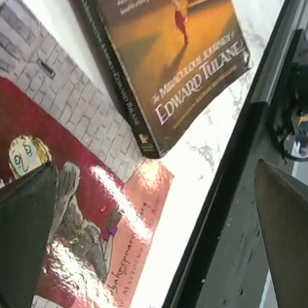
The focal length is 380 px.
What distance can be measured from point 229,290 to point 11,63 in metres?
0.269

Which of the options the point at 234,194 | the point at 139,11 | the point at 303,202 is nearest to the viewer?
the point at 303,202

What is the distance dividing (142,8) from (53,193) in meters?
0.123

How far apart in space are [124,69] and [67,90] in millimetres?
35

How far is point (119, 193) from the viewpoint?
0.710 ft

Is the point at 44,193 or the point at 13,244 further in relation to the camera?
the point at 44,193

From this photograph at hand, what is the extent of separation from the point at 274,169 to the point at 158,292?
158 millimetres

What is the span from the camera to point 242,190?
14.38 inches

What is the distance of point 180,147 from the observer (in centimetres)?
28.1

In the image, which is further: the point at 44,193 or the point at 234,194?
the point at 234,194

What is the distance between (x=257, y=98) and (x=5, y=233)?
357 mm

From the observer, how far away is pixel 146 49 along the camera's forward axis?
0.216 meters

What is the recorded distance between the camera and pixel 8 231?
103 millimetres

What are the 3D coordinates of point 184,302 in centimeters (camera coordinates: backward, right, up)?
(-29.3, 2.3, -11.1)

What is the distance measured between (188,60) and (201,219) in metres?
0.133

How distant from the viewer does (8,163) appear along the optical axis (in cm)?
16.0

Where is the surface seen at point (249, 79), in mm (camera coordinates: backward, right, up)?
(-386, 97, 77)

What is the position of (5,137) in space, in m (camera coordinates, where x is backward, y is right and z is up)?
(-0.158, -0.061, 0.007)

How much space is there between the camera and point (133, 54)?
20.8cm

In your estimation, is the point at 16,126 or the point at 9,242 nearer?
the point at 9,242

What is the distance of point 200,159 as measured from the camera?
1.001 feet

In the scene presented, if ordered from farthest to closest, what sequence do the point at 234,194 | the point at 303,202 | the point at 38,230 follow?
the point at 234,194, the point at 38,230, the point at 303,202

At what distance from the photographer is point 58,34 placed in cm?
18.8
